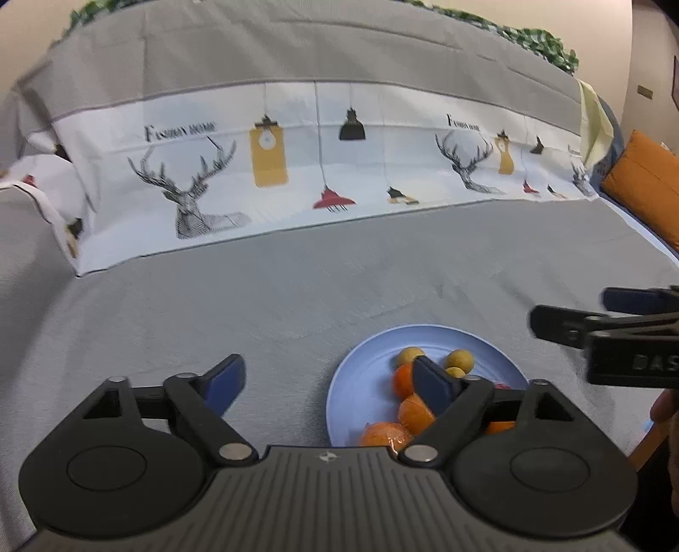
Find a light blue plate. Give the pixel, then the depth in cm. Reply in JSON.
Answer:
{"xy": [365, 382], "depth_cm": 28.4}

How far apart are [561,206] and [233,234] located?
0.864 metres

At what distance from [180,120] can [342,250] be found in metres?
0.365

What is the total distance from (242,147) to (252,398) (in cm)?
43.6

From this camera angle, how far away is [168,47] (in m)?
0.384

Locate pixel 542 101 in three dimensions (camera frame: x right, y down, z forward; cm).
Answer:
(66.1, -56.3, 69.1)

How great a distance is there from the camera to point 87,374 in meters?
0.252

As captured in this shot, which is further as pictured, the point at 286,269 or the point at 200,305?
the point at 286,269

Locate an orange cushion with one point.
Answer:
(645,187)

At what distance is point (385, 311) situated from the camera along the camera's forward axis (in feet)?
1.206

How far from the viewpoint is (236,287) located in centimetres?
38.2

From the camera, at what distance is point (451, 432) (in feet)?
0.219

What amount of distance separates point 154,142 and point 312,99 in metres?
0.299

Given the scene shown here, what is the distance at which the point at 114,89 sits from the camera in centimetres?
37.0

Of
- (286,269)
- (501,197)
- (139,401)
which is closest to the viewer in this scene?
(139,401)

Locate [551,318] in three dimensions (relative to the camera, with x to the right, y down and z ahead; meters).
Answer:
(0.125, 0.020, 0.146)

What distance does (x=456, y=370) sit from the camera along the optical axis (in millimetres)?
273

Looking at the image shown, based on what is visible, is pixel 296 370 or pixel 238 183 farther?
pixel 238 183

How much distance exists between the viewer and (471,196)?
2.143 feet
